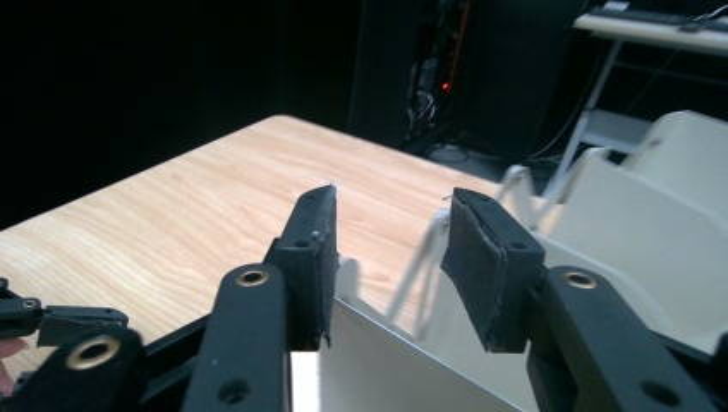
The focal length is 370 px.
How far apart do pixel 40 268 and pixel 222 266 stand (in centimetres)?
15.5

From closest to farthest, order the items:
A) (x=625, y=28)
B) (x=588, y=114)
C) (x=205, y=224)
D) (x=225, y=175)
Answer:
(x=205, y=224) → (x=225, y=175) → (x=625, y=28) → (x=588, y=114)

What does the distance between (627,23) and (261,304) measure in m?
1.54

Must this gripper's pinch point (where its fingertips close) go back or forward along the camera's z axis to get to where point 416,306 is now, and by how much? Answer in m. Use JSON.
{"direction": "forward", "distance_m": 0.205}

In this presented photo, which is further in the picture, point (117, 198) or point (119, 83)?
point (119, 83)

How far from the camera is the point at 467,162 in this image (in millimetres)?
1874

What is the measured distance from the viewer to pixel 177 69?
1114 millimetres

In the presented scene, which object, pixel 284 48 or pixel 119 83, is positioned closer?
pixel 119 83

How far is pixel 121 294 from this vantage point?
30.7 centimetres

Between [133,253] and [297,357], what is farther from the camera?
[133,253]

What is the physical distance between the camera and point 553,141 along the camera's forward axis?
5.637 feet

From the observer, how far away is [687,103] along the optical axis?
4.774 feet

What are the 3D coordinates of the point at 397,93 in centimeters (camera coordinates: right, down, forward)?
(13.7, -44.9, 149.4)

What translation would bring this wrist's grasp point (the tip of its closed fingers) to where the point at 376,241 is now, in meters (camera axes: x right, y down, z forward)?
(0.005, 0.030, 0.271)

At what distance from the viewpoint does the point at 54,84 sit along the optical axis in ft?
2.94

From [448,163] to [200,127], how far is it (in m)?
1.14

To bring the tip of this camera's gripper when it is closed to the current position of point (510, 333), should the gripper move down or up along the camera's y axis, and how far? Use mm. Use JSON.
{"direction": "down", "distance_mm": 20}

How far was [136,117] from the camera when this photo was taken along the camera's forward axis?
42.20 inches

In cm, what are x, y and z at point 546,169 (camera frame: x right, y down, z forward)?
(89.3, -17.8, 180.9)

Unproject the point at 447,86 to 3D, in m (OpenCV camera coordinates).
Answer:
(0.423, -0.601, 1.879)

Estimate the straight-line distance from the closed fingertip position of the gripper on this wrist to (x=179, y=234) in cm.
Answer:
32.6

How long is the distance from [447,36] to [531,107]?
0.58 metres

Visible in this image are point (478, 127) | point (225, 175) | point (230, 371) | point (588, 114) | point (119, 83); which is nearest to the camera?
point (230, 371)

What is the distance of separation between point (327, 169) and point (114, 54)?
2.766 ft

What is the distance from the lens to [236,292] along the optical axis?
0.206ft

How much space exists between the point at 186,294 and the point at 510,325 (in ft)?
0.98

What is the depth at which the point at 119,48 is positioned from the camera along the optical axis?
975mm
